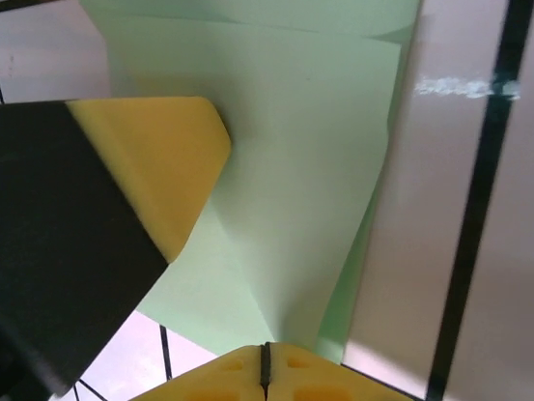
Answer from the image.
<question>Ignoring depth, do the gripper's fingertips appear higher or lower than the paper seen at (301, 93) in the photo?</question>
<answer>Lower</answer>
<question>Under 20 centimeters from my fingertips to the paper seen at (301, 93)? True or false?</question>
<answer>True</answer>
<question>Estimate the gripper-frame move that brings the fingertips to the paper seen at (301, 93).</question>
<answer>Right: 0.8 centimeters, up: 6.1 centimeters and forward: 2.2 centimeters</answer>
